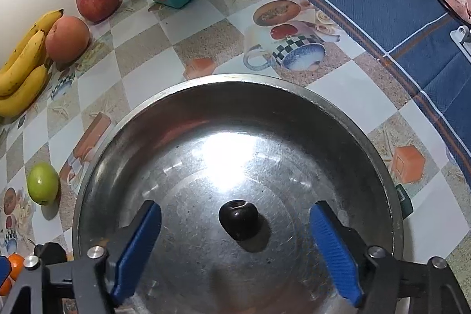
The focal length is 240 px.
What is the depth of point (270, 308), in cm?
13.8
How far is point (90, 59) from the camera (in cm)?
27.6
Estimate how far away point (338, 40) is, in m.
0.200
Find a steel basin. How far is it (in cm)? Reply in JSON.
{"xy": [313, 114], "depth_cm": 15.3}
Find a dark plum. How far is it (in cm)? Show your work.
Pixel: (237, 220)
Endpoints: (229, 200), (251, 238)
Apparent size = sqrt((251 - 229)^2 + (238 - 200)^2) = 44 px
True size ≈ 2.9 cm
Depth = focal length * true size / apparent size = 240 * 2.9 / 44 = 15.8 cm
